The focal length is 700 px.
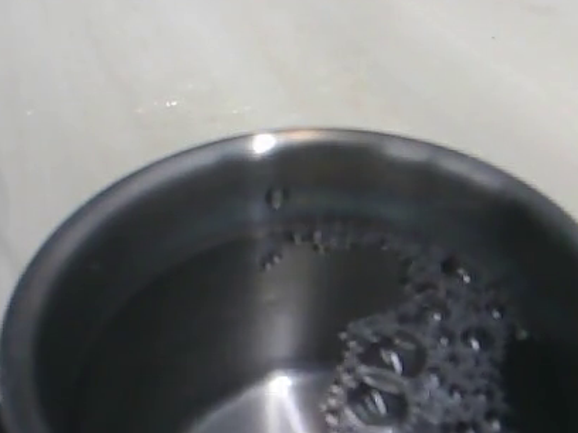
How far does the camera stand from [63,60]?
375 millimetres

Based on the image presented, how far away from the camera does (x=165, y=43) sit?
387mm

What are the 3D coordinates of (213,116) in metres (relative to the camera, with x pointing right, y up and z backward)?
(-0.036, 0.047, -0.327)

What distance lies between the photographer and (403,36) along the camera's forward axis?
0.386 m

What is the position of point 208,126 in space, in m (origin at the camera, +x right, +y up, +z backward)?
(-0.037, 0.041, -0.321)

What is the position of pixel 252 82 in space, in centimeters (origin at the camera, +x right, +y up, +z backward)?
(-1.8, 6.7, -35.0)

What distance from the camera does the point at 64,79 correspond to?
35.8cm

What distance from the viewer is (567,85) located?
0.338 metres

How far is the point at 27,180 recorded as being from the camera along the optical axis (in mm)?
294

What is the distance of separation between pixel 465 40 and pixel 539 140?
0.099 meters

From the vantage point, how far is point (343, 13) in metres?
0.408

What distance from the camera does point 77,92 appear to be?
34.8 cm

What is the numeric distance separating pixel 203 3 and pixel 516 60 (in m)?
0.188

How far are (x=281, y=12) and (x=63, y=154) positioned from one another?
6.72 inches

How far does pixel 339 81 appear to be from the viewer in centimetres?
34.7
